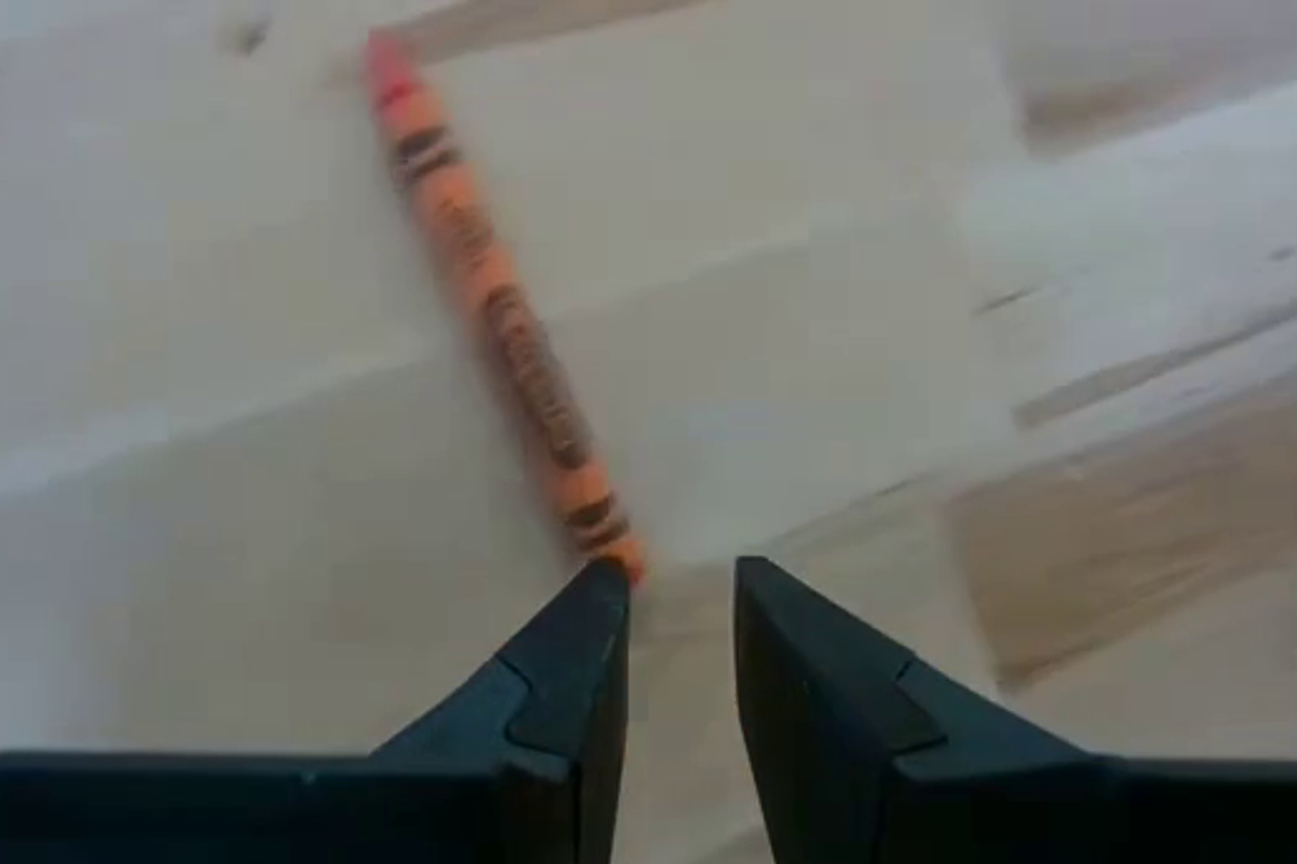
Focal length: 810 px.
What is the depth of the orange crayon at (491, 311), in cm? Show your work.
Real size: about 1.0 cm
Edges: (467, 322), (526, 296)
Apparent size = sqrt((526 - 467)^2 + (322 - 296)^2) = 64 px
Depth = focal length * real size / apparent size = 810 * 1.0 / 64 = 12.7 cm
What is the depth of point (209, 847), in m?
0.034
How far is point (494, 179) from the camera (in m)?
0.132
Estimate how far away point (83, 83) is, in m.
0.118
